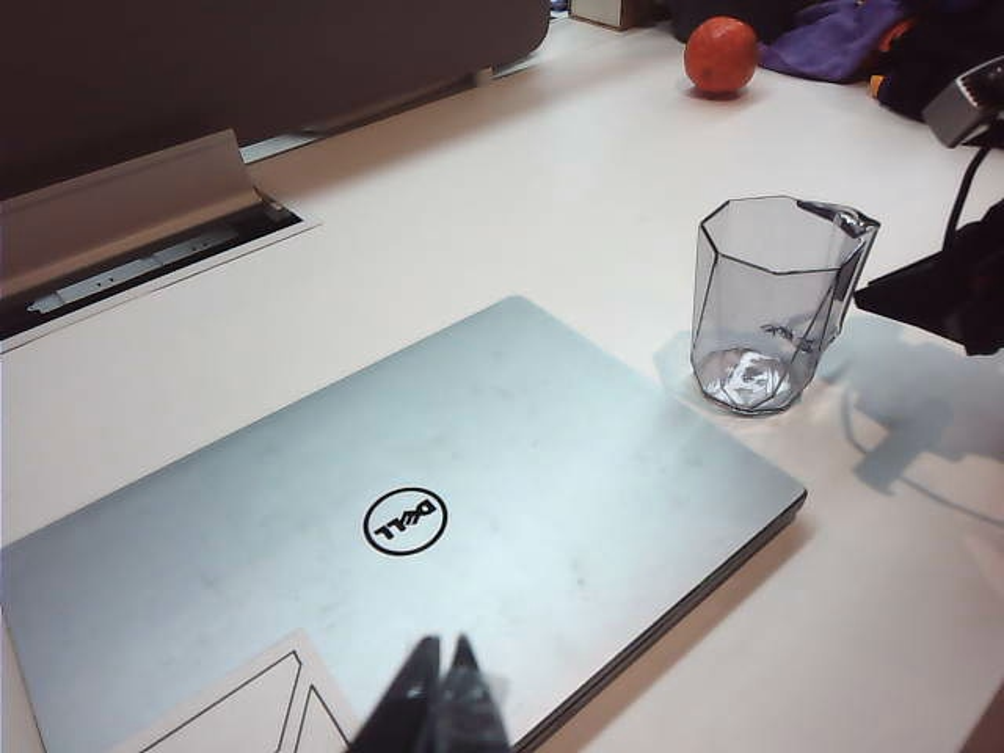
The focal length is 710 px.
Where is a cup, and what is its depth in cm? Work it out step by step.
Location: (778, 258)
Edge pixels: (722, 404), (799, 199)
Apparent size = √((799 - 722)² + (404 - 199)²) = 219 px
True size ≈ 12.1 cm
Distance from the camera = focal length · true size / apparent size = 710 · 12.1 / 219 = 39.2 cm
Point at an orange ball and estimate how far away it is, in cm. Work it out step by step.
Location: (719, 55)
Edge pixels: (684, 54), (758, 54)
Apparent size = 758 - 684 = 74 px
True size ≈ 7.5 cm
Distance from the camera = focal length · true size / apparent size = 710 · 7.5 / 74 = 72.0 cm
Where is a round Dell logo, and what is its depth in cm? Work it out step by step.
Location: (405, 521)
Edge pixels: (364, 521), (446, 521)
Apparent size = 446 - 364 = 82 px
True size ≈ 3.9 cm
Distance from the camera = focal length · true size / apparent size = 710 · 3.9 / 82 = 33.8 cm
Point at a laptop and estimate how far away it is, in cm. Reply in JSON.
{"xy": [499, 487], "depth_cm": 35.4}
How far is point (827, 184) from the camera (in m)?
0.622
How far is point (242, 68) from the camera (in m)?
0.631
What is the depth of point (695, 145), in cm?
69.5
